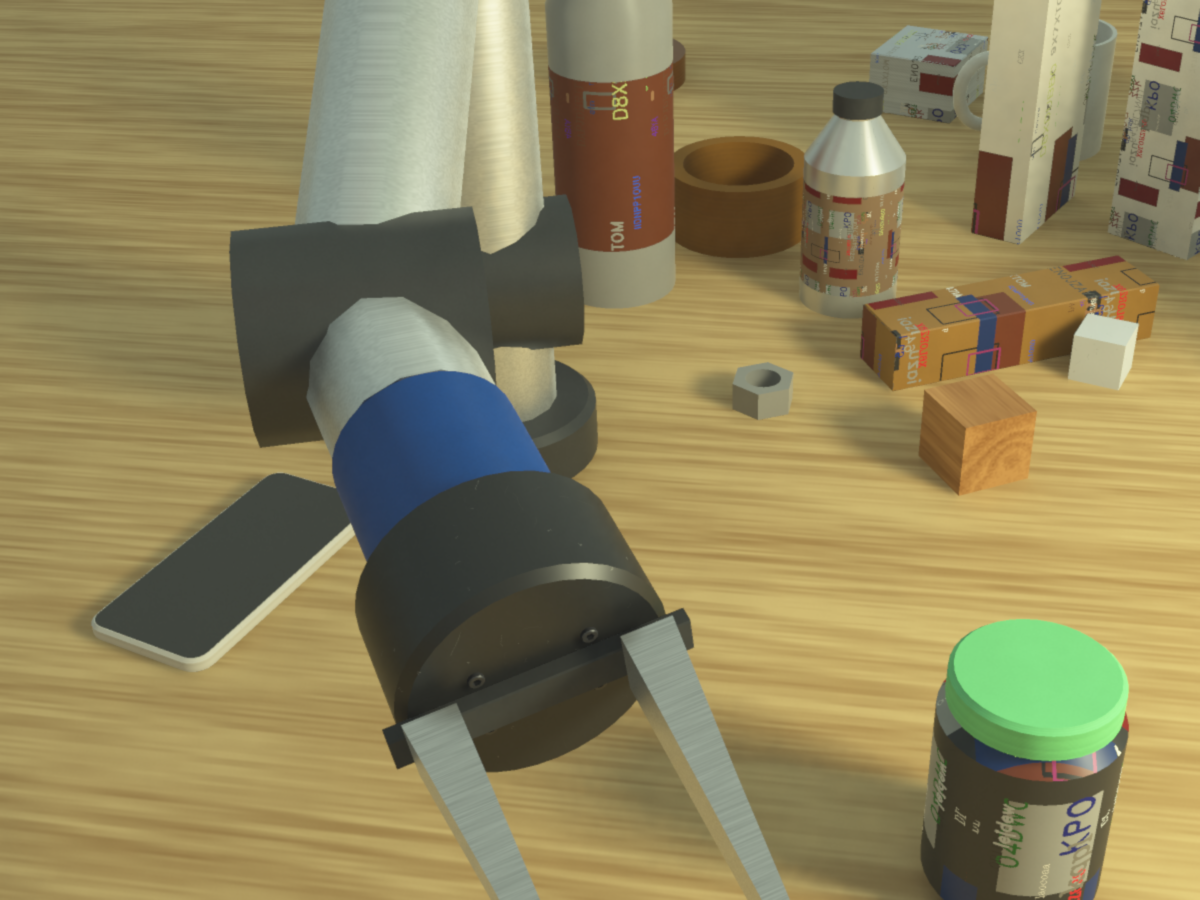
Input: How much farther off is the bottle at x=851, y=206 than the jar at x=1024, y=764?
Output: 40.6 centimetres
Input: How much farther off is the box at x=925, y=71 than pixel x=733, y=245?
Output: 17.9 centimetres
Input: How much farther off is pixel x=1189, y=324 than pixel x=673, y=586?
Output: 19.8 centimetres
Input: How much farther off is pixel x=808, y=194 than pixel x=147, y=580?
Output: 19.0 centimetres
Input: How much farther off is pixel x=748, y=199 than pixel x=513, y=555?
Output: 61.1 centimetres
Input: Distance, the box at x=925, y=71 to the jar at x=1024, y=764?
Output: 81.4 centimetres
Input: Measure the bottle at x=851, y=206 to pixel x=808, y=194, straight line.
Output: 3.1 centimetres
Input: Now find how far pixel x=1189, y=324 is from pixel x=733, y=245.
Output: 29.3 centimetres
